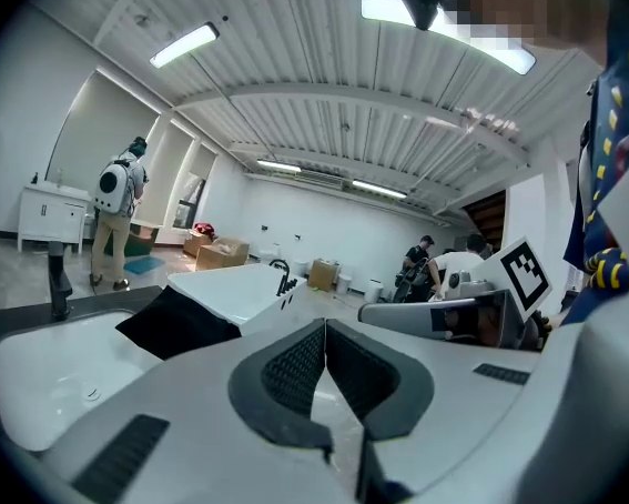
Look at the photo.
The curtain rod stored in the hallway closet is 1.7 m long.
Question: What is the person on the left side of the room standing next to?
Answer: The person is standing next to a white cabinet.

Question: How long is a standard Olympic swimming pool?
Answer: A standard Olympic swimming pool is 50 metres long.

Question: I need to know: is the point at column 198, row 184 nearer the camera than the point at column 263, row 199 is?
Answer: yep

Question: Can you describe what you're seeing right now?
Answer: I see a bright white room with a corrugated ceiling, bathroom fixtures such as a sink and a tub, several people, some cardboard boxes, and a black-tipped gripper in the foreground.

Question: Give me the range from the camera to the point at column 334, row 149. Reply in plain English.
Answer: Its depth is about 9.7 feet.

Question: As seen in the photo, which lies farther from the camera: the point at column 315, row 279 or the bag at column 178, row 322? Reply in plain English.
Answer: The point at column 315, row 279 is the more distant one.

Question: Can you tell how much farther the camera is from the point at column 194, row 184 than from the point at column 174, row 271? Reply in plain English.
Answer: Roughly 4.2 feet.

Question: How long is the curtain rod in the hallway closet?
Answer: 1.7 m

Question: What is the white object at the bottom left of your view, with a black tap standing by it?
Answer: It is a white sink basin.

